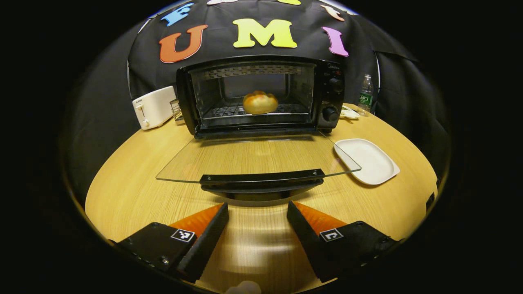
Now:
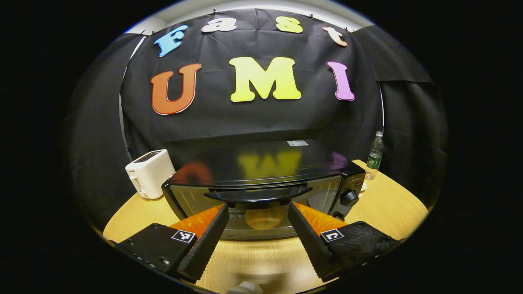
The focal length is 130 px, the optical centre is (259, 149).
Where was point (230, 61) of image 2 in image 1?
[233, 21]
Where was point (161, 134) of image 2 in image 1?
[166, 78]
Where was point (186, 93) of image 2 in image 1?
[192, 44]
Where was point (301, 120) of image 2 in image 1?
hidden
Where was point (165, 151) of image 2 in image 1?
[170, 87]
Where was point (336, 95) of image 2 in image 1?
[330, 50]
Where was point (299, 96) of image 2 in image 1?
[295, 46]
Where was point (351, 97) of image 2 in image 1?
[345, 54]
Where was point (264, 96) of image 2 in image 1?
[264, 44]
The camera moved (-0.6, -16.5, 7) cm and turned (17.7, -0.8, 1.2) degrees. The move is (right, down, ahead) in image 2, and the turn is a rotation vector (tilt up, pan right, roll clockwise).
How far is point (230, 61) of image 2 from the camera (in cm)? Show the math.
In image 1: (233, 21)
Lens distortion: too large to triangulate
Estimated depth ≈ 47.5 cm
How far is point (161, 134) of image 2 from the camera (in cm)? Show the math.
In image 1: (166, 78)
Lens distortion: too large to triangulate
Estimated depth ≈ 50.7 cm
